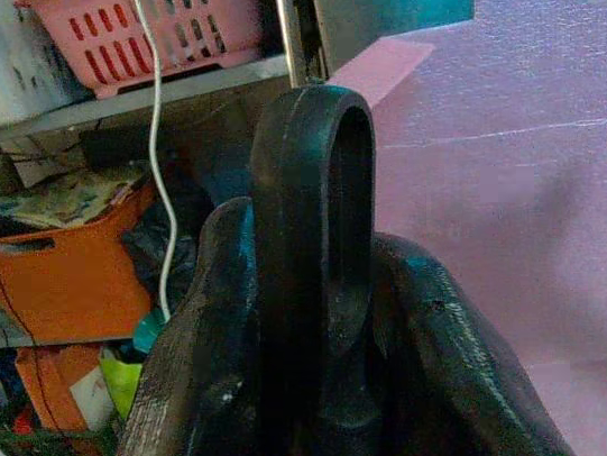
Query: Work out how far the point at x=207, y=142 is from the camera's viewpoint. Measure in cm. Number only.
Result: 91.2
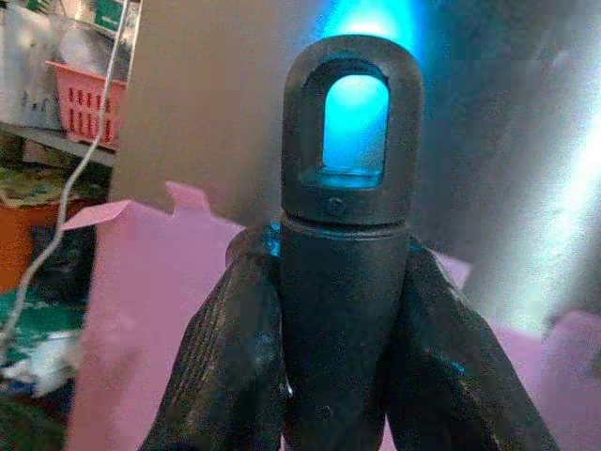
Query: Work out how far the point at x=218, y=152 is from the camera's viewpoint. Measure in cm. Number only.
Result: 31.3
